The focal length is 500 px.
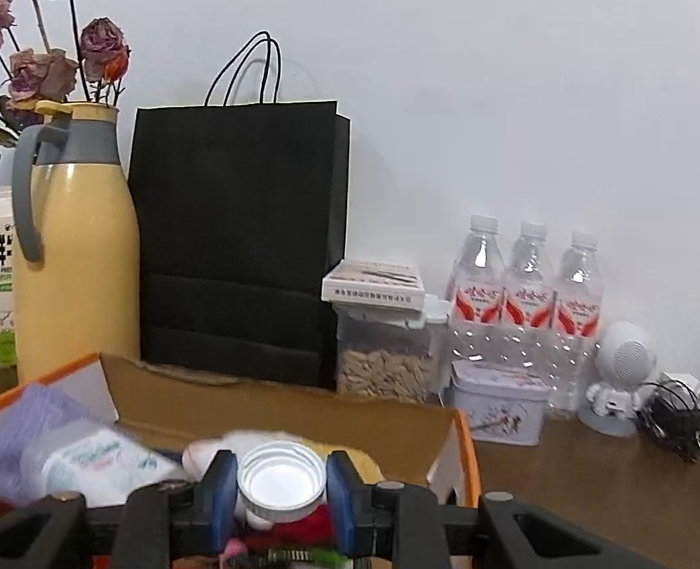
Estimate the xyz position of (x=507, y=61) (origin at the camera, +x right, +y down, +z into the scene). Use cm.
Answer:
(20.3, -28.1, 56.2)

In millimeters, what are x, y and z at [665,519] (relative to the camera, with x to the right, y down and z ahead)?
(292, 194, 344)

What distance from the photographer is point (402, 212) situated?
0.609 metres

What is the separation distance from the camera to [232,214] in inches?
20.64

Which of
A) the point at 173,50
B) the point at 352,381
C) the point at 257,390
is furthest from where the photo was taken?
the point at 173,50

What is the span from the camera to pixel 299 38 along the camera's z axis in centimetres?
59.4

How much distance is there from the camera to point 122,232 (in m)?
0.445

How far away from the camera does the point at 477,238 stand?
0.572m

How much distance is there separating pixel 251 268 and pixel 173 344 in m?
0.132

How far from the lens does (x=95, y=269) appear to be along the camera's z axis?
420 mm

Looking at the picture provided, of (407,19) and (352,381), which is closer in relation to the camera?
(352,381)

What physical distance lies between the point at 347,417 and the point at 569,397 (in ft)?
1.088

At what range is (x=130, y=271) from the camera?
18.24 inches

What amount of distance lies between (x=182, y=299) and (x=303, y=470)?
1.507ft

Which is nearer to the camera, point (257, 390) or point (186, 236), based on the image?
point (257, 390)

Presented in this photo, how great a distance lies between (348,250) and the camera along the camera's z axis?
62.5cm

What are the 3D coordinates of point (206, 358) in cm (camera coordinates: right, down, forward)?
(-16.1, 8.2, 54.1)

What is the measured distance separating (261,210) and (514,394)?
322 mm

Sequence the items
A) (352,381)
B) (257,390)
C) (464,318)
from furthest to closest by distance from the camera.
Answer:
(464,318), (352,381), (257,390)

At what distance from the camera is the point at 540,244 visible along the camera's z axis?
56.4 cm

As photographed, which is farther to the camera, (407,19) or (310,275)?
(407,19)

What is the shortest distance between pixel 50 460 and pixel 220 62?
22.02 inches

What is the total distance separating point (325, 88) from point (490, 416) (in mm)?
433
